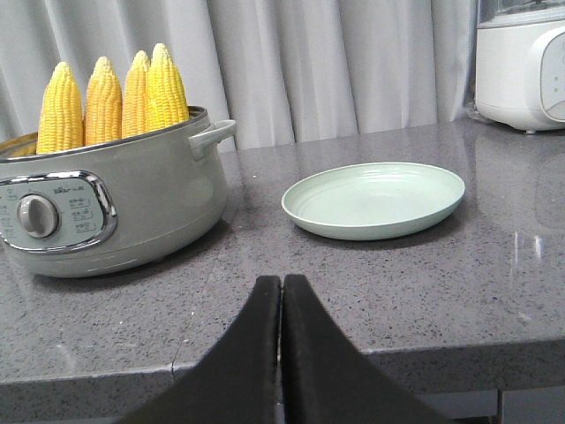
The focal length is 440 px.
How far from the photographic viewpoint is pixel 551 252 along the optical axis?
369 mm

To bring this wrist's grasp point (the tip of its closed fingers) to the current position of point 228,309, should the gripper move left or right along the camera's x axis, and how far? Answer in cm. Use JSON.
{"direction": "left", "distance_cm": 4.5}

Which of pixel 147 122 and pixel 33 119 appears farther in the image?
pixel 33 119

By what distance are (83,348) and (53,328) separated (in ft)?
0.172

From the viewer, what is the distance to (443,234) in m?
0.424

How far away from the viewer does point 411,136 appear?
2.634ft

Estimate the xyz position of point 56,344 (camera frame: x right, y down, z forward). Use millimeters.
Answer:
(-181, 117, 351)

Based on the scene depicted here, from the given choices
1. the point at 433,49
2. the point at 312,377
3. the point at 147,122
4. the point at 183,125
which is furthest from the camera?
the point at 433,49

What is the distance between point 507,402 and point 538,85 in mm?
494

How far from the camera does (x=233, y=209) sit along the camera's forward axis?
579 millimetres

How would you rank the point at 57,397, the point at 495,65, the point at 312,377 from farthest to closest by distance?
the point at 495,65 → the point at 57,397 → the point at 312,377

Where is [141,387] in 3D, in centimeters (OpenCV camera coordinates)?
(-9.9, 13.3, 31.0)

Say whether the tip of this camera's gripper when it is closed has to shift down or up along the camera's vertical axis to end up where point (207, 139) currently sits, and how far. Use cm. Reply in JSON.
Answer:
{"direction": "up", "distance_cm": 9.0}

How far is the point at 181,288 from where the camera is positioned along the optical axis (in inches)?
15.88

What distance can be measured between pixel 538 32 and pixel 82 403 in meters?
0.703

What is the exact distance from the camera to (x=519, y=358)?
28.4 cm

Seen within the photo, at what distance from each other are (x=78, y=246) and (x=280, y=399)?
9.79 inches

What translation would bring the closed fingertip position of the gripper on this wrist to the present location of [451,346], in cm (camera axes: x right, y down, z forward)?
(10.9, 6.6, 16.5)

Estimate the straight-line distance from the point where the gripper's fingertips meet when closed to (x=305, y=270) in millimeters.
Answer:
282

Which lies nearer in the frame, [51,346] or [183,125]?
[51,346]

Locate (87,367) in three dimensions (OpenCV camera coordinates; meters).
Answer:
(-0.141, 0.123, 0.319)

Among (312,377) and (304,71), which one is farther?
(304,71)

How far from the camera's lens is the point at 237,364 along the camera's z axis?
0.244 feet

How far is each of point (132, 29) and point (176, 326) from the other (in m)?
0.668

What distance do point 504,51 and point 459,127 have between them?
0.544 feet

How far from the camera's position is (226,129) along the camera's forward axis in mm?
450

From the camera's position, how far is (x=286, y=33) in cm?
82.8
